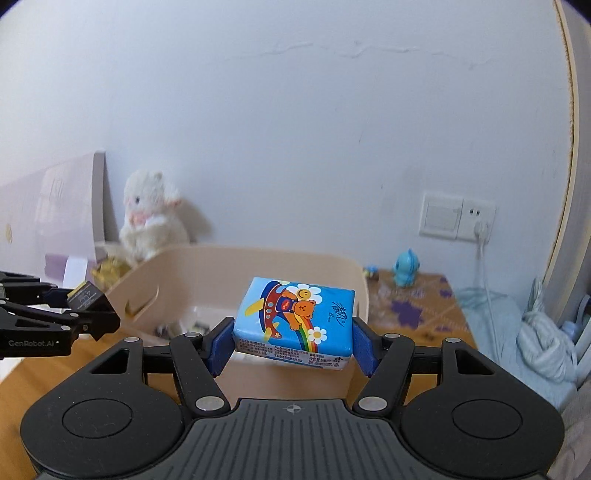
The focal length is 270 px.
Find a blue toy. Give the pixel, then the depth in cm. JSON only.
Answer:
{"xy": [406, 267], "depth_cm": 49.6}

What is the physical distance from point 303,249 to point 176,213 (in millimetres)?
318

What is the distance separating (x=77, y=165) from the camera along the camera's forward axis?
1.806 feet

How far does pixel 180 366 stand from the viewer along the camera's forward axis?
0.073 m

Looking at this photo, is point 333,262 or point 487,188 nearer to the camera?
point 333,262

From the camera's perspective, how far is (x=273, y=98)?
46.6cm

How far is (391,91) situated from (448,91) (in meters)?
0.116

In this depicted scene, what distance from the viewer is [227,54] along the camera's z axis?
17.07 inches

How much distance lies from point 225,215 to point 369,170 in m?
0.321

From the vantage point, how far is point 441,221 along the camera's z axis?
1.652 ft

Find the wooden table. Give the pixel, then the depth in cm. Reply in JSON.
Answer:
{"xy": [425, 307], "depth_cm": 44.9}

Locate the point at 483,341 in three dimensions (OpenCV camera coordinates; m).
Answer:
(0.365, 0.161, 0.429)

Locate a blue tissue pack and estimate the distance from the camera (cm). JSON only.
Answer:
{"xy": [295, 321], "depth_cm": 13.1}

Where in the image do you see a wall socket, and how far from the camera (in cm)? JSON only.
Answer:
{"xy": [476, 218], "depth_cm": 48.2}

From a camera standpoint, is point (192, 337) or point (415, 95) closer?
point (192, 337)

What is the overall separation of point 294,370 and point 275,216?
0.419m

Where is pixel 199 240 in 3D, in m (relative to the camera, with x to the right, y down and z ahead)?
(-0.235, -0.045, 0.637)

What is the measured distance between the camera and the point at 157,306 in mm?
374

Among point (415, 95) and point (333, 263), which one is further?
point (415, 95)

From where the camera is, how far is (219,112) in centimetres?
49.3

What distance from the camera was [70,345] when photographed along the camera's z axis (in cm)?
12.8
